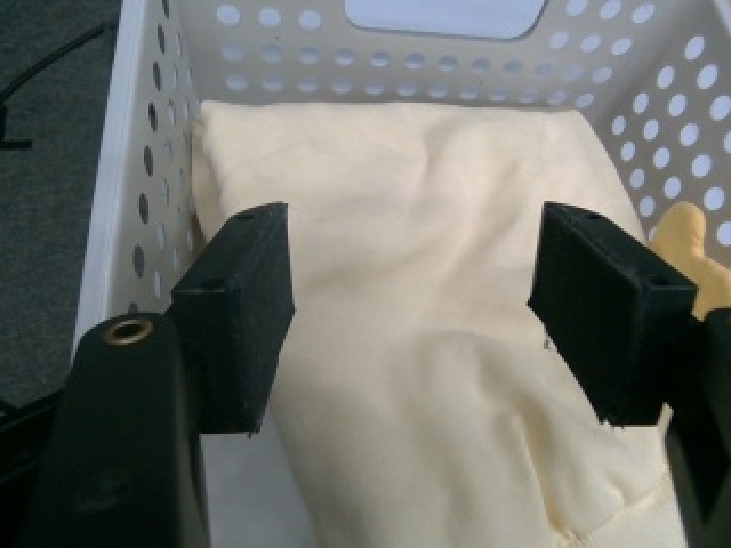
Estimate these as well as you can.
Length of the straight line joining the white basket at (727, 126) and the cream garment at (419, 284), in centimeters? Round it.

13 cm

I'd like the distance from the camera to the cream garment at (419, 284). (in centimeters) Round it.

16 cm

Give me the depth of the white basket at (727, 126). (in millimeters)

176 mm

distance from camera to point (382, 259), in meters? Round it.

0.16 m

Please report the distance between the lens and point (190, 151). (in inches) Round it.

7 in

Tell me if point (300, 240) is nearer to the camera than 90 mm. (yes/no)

No

